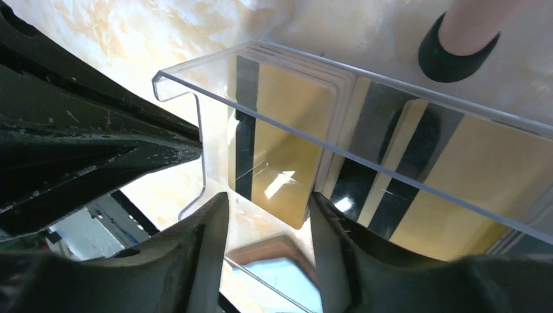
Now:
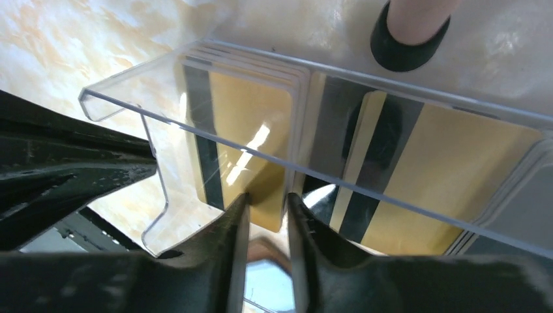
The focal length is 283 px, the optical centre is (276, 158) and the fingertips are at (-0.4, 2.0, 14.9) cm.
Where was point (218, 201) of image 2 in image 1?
[246, 196]
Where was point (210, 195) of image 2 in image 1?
[239, 190]
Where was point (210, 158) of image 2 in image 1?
[249, 154]
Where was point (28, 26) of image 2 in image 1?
[99, 18]
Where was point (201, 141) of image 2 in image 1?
[241, 136]
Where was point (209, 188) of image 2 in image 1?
[240, 183]
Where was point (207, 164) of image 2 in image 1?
[244, 159]
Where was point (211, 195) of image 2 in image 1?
[241, 189]
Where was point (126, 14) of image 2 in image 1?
[189, 13]
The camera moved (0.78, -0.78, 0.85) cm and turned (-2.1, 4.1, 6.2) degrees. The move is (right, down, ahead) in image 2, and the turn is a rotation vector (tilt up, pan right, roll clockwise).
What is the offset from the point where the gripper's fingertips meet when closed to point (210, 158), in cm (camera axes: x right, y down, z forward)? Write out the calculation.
In image 1: (249, 154)
Lens distortion: small
Without the rotation = (249, 154) rotated by (2.1, -4.1, -6.2) degrees = (228, 148)
Disparity in x = 228 − 210 = 18 px
Pixels from centre = 228 − 276 = -48 px
Depth = (focal length × move right − pixels from centre × move ahead) ÷ disparity = (283 × 0.78 − (-48) × 0.85) ÷ 18 = (220.74 − (-40.8)) ÷ 18 = 261.54 ÷ 18 = 14.5 cm
Right of the camera = (x − centre x) × depth ÷ focal length = (210 − 276) × 14.5 ÷ 283 = -3.4 cm
Down from the camera = (y − centre y) × depth ÷ focal length = (158 − 158) × 14.5 ÷ 283 = 0.0 cm
Offset = (right, down, depth) − fingertips = (-3.4, 0.0, 14.5) − (-0.4, 2.0, 14.9) = (-3.0, -2.0, -0.4) cm
Between the fingers? maybe
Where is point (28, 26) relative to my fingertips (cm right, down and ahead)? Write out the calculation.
In image 1: (99, 18)
Lens distortion: small
Without the rotation = (99, 18) rotated by (2.1, -4.1, -6.2) degrees = (50, 20)
Disparity in x = 50 − 28 = 22 px
Pixels from centre = 50 − 276 = -226 px
Depth = (focal length × move right − pixels from centre × move ahead) ÷ disparity = (283 × 0.78 − (-226) × 0.85) ÷ 22 = (220.74 − (-192.1)) ÷ 22 = 412.84 ÷ 22 = 18.8 cm
Right of the camera ≈ -16.7 cm
Down from the camera ≈ -8.9 cm
Offset = (right, down, depth) − fingertips = (-16.7, -8.9, 18.8) − (-0.4, 2.0, 14.9) = (-16.3, -10.9, 3.9) cm
Between the fingers? no
